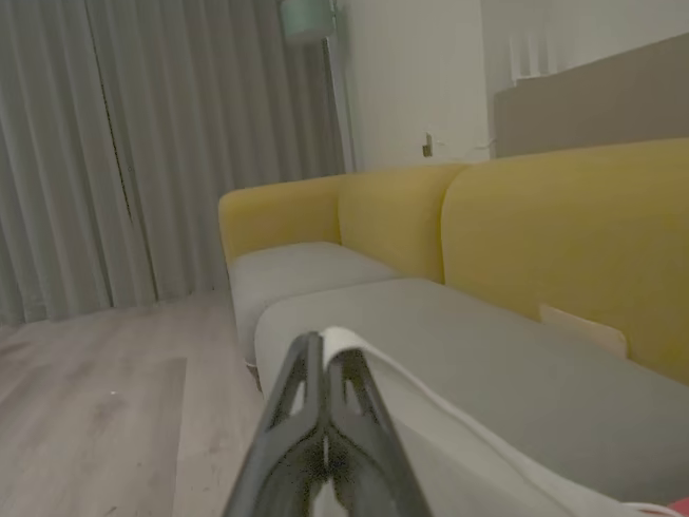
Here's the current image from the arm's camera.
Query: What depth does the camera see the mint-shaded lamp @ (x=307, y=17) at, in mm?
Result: The distance between the lens and the mint-shaded lamp @ (x=307, y=17) is 3008 millimetres.
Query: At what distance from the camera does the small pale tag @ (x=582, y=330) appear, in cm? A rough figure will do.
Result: From the lens, the small pale tag @ (x=582, y=330) is about 102 centimetres away.
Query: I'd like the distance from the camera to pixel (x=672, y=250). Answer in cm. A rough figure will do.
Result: Seen from the camera, pixel (x=672, y=250) lies at a depth of 81 centimetres.
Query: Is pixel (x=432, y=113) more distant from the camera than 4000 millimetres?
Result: no
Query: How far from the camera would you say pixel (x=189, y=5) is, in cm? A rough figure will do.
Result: The distance from the camera to pixel (x=189, y=5) is 338 centimetres.
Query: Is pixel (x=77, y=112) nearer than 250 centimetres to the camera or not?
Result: no
